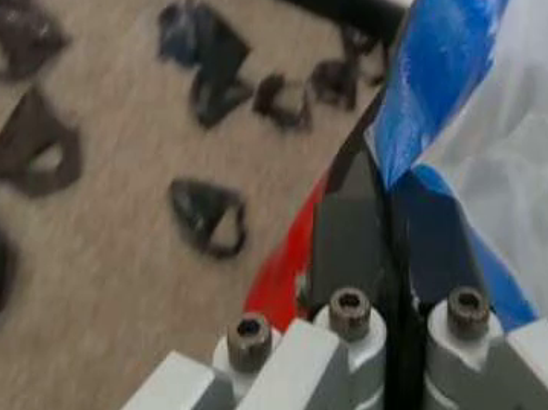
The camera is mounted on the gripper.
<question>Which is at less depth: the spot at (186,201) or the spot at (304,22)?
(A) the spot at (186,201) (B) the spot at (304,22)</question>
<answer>A</answer>
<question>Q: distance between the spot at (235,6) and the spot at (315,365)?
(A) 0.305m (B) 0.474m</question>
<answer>B</answer>
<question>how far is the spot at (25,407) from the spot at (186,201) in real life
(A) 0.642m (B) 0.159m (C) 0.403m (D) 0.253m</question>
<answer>B</answer>
